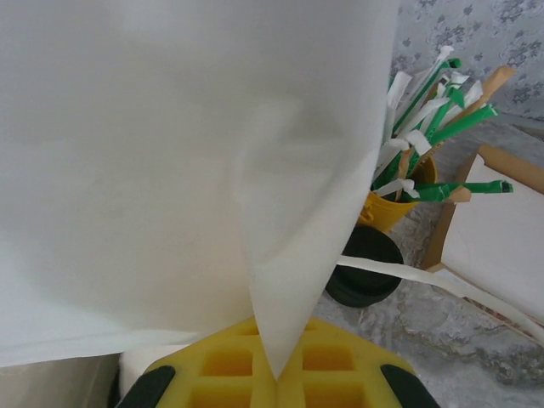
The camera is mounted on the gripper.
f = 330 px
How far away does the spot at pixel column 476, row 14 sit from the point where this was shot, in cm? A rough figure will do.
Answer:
It's 46 centimeters away.
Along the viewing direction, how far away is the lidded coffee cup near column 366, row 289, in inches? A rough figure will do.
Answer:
Estimated at 14 inches.
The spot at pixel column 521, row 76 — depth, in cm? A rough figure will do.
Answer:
The camera is 54 centimeters from the spot at pixel column 521, row 76.
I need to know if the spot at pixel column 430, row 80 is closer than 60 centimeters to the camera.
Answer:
Yes
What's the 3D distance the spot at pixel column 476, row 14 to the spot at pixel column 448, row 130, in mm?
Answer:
Best guess: 254 millimeters.
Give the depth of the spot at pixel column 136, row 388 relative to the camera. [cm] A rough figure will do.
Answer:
I'd estimate 6 centimeters.
